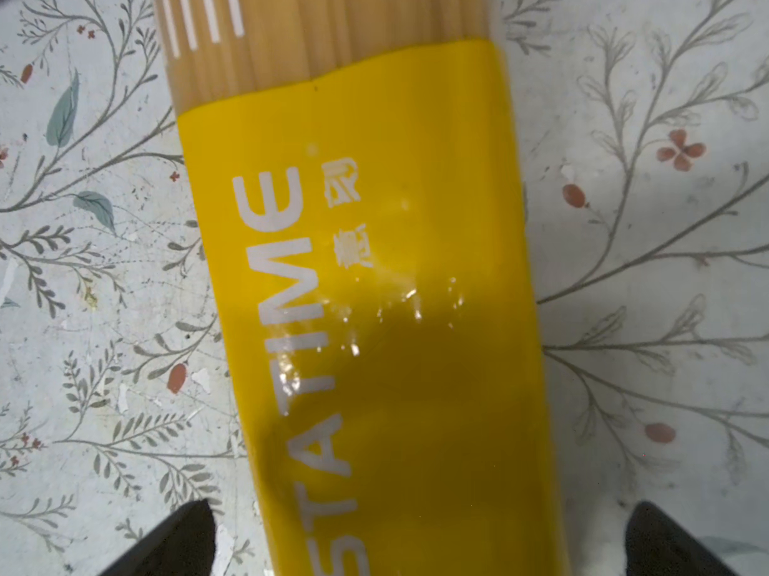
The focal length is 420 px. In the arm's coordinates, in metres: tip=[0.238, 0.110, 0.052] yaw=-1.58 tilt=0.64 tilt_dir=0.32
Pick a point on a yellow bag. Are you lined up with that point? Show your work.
Yellow bag: pixel (356, 183)
Where the gripper would land if lowered vertically: (417, 522)
Offset right in the picture ≈ -0.010 m
Offset up in the picture ≈ 0.071 m
Picture right, in the arm's axes = (cos(yaw), sin(yaw)) = (cos(-1.58), sin(-1.58)) = (-0.009, -1.000)
Picture up, in the arm's axes = (-sin(yaw), cos(yaw)) = (1.000, -0.009)
Move = offset right · picture right + offset up · picture up = -0.010 · (-0.009, -1.000) + 0.071 · (1.000, -0.009) = (0.071, 0.009) m
Target = tip + move = (0.238, 0.110) + (0.071, 0.009) = (0.309, 0.119) m
Length of the move = √(0.071² + 0.009²) = 0.072 m
Lined up (within 0.02 m)? 0.072 ≥ 0.02, so no
